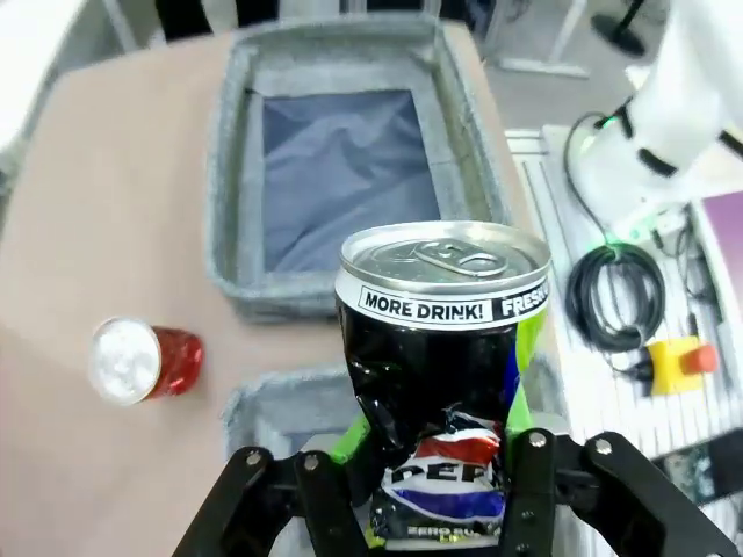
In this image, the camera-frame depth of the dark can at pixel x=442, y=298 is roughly 9.5 cm.
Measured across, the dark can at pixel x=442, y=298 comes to 5.3 cm.
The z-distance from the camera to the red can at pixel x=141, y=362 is 21.5 cm.
